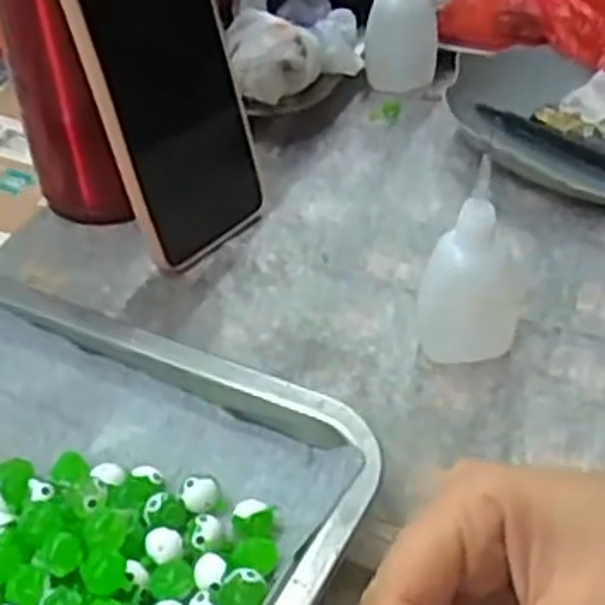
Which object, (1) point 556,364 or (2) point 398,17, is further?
(2) point 398,17

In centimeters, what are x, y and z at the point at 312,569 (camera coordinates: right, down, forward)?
(0.4, 9.4, 33.4)

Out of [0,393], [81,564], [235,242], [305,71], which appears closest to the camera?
[81,564]

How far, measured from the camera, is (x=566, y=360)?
1.419ft

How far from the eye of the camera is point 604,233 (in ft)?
1.63

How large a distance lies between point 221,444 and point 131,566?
0.228ft

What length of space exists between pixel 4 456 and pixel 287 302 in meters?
0.15

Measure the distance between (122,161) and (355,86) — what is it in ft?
0.62

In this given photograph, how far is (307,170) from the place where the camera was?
0.55 metres

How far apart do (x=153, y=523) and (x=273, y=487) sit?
50mm

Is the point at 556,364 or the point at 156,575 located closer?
the point at 156,575

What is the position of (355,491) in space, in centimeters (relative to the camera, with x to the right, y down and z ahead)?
(2.0, 7.0, 35.2)

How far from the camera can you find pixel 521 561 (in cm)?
23.8

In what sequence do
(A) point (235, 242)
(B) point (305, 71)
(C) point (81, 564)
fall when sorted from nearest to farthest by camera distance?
1. (C) point (81, 564)
2. (A) point (235, 242)
3. (B) point (305, 71)

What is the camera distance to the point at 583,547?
0.771 feet

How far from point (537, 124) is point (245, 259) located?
195 millimetres

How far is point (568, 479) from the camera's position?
0.831ft

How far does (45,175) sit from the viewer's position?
0.52 m

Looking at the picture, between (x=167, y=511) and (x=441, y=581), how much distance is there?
155mm

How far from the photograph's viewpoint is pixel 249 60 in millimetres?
540

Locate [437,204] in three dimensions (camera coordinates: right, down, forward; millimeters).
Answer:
(73, -53, 515)

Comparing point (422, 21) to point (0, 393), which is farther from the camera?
point (422, 21)

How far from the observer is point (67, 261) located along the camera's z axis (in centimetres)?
49.8
